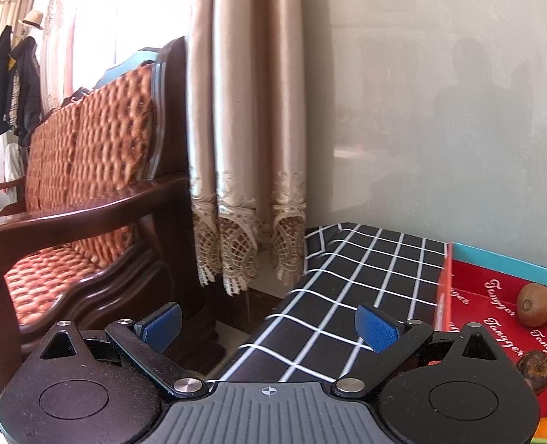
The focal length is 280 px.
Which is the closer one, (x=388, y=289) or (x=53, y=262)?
(x=388, y=289)

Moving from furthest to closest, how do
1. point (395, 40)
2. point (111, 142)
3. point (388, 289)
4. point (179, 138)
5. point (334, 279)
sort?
point (111, 142)
point (179, 138)
point (395, 40)
point (334, 279)
point (388, 289)

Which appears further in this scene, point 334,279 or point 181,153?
point 181,153

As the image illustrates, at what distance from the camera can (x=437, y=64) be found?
359 millimetres

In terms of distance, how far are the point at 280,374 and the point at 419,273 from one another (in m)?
0.231

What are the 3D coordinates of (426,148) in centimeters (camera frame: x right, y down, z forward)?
(26.7, -13.2, 42.2)

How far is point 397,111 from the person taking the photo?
429mm

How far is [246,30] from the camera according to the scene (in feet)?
1.220

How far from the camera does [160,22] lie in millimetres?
717

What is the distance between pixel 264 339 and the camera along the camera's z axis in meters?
0.226

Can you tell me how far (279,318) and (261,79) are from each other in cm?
38.7

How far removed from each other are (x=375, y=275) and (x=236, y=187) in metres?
0.256

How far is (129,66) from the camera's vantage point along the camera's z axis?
610 mm

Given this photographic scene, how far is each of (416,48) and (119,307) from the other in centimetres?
73.7

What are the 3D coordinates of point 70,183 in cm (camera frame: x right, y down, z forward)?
(-68.7, -14.2, 75.1)

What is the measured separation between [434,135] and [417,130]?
3.2 centimetres

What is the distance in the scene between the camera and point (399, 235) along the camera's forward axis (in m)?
0.434

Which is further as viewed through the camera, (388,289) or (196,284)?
(196,284)

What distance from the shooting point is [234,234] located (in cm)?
46.7

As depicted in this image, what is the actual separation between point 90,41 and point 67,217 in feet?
4.363

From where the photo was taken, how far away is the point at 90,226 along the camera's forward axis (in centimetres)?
36.6

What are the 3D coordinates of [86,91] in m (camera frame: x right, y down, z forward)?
(-0.718, -0.522, 0.803)

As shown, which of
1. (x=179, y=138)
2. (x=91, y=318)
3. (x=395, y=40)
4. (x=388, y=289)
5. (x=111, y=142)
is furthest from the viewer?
(x=111, y=142)
